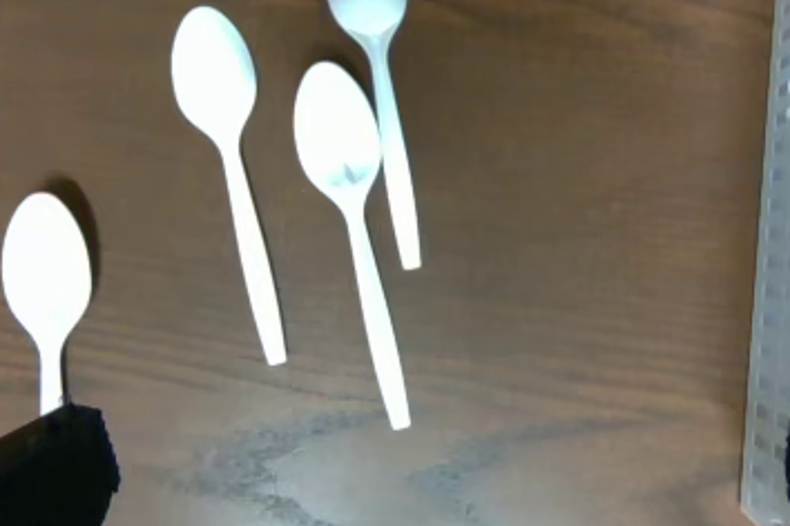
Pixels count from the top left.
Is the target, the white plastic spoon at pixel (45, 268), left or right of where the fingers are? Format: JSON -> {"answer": "left"}
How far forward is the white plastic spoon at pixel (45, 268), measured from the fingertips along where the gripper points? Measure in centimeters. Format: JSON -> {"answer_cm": 20.3}
